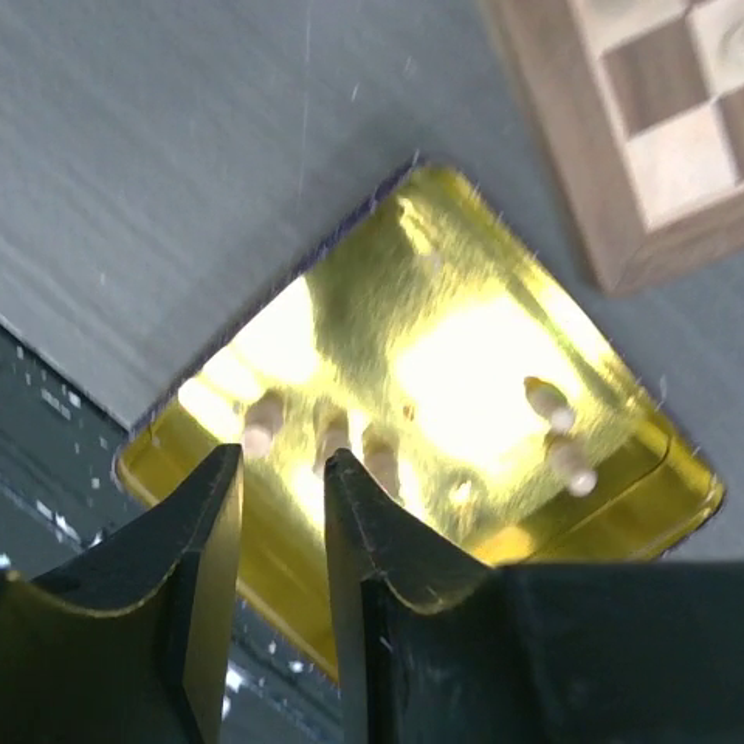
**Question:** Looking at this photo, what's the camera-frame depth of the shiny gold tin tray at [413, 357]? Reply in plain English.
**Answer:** The camera is 28.8 centimetres from the shiny gold tin tray.

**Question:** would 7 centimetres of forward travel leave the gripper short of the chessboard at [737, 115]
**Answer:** yep

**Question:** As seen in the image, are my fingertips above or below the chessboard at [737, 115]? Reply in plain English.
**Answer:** In the image, the fingertips are below the chessboard at [737, 115].

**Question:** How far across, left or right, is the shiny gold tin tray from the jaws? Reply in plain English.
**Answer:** That's 5.5 centimetres right.

